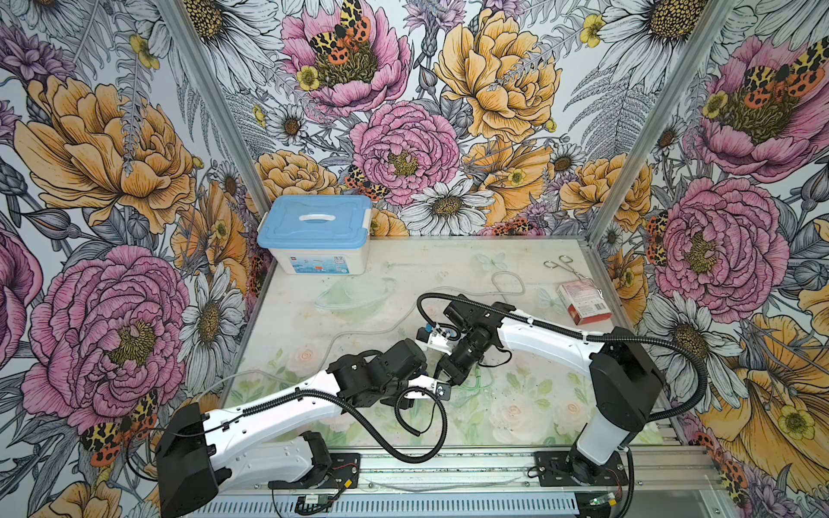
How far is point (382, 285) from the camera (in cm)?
110.4
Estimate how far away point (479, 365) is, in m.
0.726
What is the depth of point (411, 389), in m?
0.651
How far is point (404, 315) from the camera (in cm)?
102.5
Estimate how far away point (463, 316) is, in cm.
70.8
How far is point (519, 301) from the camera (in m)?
1.063
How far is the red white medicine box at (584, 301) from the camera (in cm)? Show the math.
Opposite edges: (574, 281), (594, 321)
True size ≈ 13.9 cm
Size in the image = √((594 − 574)² + (321 − 281)²) = 45 px
Focal length ≈ 330 px
Distance from the camera = focal length × true size ÷ size in the image = 330 × 13.9 ÷ 45 = 101.9 cm
